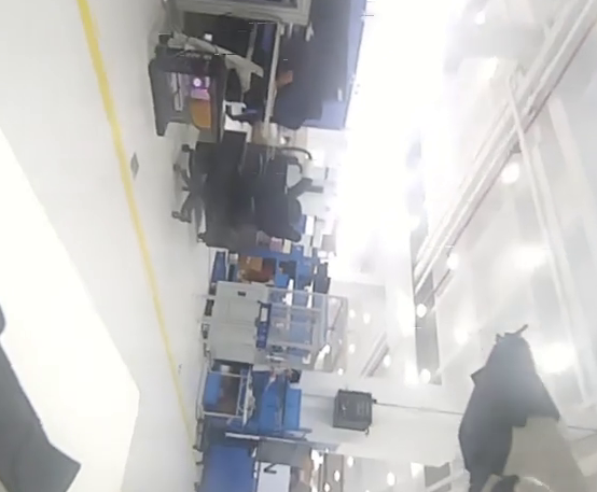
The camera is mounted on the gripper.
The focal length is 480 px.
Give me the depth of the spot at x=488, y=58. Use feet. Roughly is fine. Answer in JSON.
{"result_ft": 22}
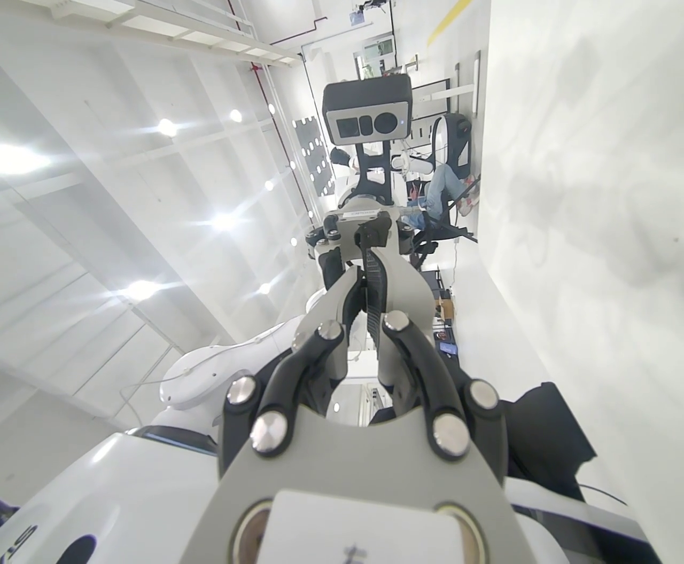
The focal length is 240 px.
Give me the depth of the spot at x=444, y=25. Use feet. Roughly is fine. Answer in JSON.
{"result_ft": 10}
